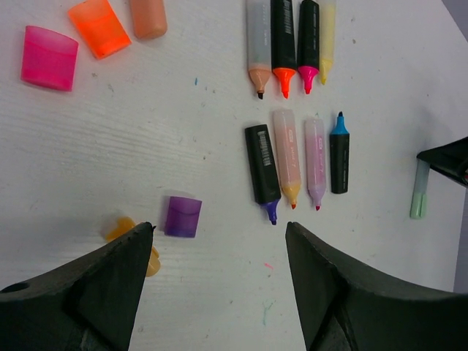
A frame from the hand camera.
the orange cap located at (93, 17) lateral offset from jaws = 8.1cm left
fingertips to the purple cap located at (184, 210) = 8.0cm
the pink cap located at (49, 54) side relative to gripper (left/right) = Left
fingertip plane to the pink cap located at (49, 54) = 8.3cm
